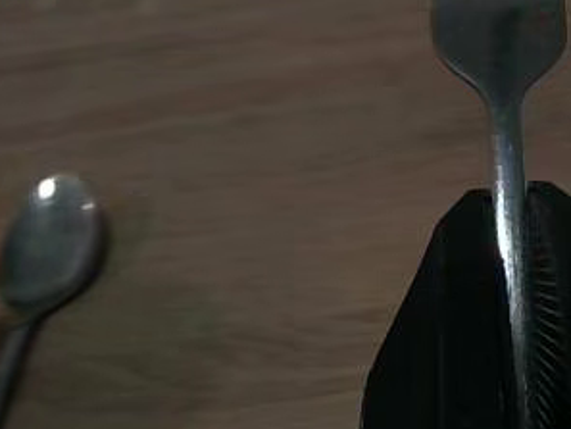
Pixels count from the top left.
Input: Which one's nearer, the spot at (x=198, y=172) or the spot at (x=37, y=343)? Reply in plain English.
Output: Pretty sure it's the spot at (x=37, y=343).
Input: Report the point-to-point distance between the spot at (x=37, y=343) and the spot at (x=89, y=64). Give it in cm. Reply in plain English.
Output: Around 24.5 centimeters.
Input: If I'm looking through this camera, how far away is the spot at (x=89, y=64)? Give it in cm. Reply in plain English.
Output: Somewhere near 50.0 centimeters.
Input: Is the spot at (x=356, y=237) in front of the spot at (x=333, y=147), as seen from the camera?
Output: Yes
